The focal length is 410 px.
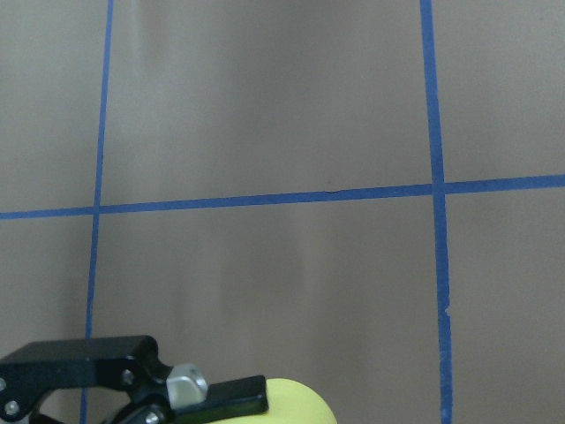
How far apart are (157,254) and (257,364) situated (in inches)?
6.59

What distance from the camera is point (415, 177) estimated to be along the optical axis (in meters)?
0.365

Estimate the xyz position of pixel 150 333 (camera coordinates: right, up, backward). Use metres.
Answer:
(-0.148, -0.138, -0.456)

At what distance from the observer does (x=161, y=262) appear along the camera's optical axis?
1.514 ft

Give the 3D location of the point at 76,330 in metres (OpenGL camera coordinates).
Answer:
(-0.253, -0.147, -0.498)

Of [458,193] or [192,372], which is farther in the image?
[458,193]

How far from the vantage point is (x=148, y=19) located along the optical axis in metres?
0.512

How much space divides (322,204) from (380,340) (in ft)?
0.442

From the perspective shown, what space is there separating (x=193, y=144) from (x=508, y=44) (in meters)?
0.323

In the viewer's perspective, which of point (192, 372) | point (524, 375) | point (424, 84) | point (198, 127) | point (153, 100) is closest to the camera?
point (192, 372)

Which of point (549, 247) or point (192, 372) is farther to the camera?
point (549, 247)

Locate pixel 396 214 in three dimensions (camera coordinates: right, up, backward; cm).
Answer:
(10.3, -0.3, -36.8)

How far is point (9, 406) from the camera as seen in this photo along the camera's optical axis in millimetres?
183

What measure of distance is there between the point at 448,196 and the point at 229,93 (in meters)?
0.254

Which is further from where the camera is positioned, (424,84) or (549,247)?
(424,84)

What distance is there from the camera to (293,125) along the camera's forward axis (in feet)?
1.369

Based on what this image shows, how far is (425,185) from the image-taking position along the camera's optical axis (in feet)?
1.184

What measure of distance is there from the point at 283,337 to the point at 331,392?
0.214ft

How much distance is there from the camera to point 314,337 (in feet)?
1.258

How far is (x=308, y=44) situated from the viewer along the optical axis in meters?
0.422

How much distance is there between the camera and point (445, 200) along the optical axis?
13.91 inches

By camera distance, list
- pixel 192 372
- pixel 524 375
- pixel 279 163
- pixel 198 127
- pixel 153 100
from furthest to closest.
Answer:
pixel 153 100
pixel 198 127
pixel 279 163
pixel 524 375
pixel 192 372

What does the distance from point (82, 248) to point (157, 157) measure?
0.154m
